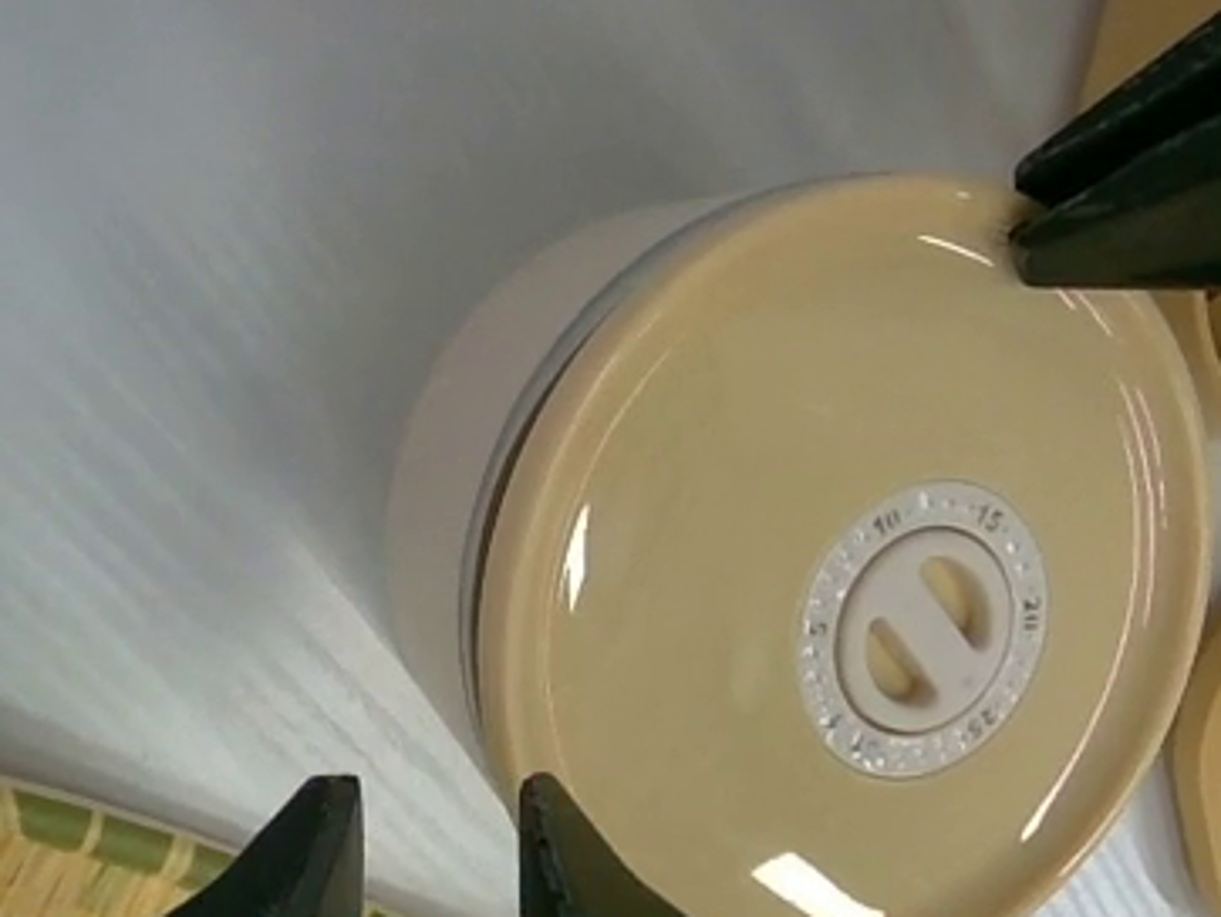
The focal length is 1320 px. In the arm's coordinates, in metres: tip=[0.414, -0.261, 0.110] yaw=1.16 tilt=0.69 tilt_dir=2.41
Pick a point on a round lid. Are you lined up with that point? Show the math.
Round lid: at (844, 601)
Where the gripper would land if it went straight down: (309, 639)
Offset right in the image ~ 0.063 m
Offset up in the image ~ 0.015 m
Image right, in the arm's axes = (cos(yaw), sin(yaw)) = (cos(1.16), sin(1.16)) = (0.399, 0.917)
Image up, in the arm's axes = (-sin(yaw), cos(yaw)) = (-0.917, 0.399)
Move = offset right * image right + offset up * image up = 0.063 * (0.399, 0.917) + 0.015 * (-0.917, 0.399) = (0.011, 0.064) m
Target = tip + move = (0.414, -0.261) + (0.011, 0.064) = (0.425, -0.197) m
Length of the move = sqrt(0.011**2 + 0.064**2) = 0.065 m
Lined up (within 0.02 m)? 0.065 >= 0.02, so no
